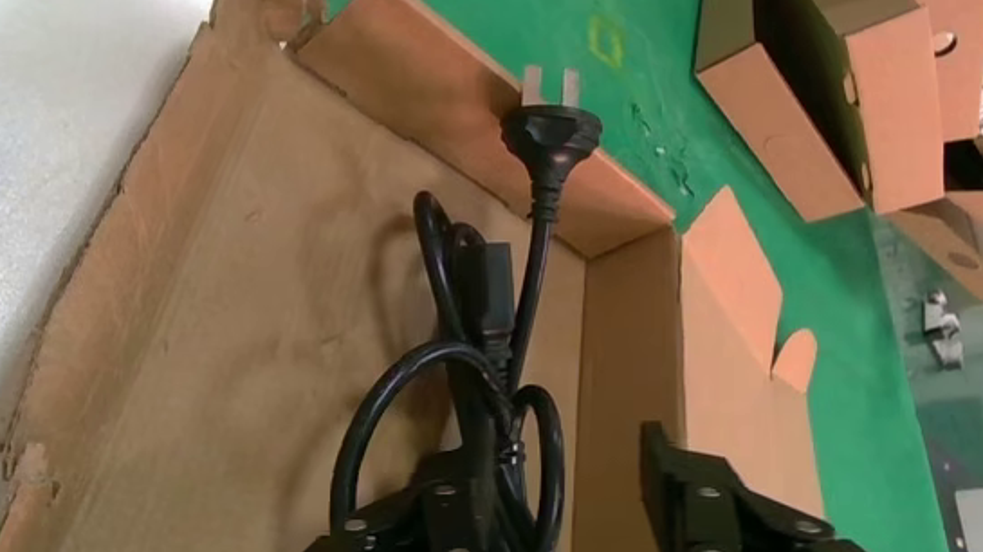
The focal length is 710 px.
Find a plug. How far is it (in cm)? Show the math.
Position in the image: (551, 138)
Edge pixels: (502, 119), (583, 158)
Span in pixels = √((583 - 502)² + (158 - 119)²) = 90 px
True span ≈ 3.3 cm
Depth = focal length · true span / span in pixels = 710 · 3.3 / 90 = 26.0 cm
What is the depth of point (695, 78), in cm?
54.8
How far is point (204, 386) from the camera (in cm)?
19.7
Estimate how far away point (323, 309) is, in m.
0.235
